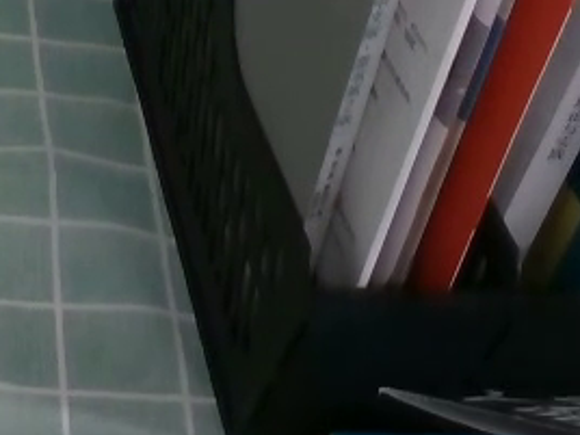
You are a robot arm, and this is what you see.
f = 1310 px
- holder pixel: (219, 55)
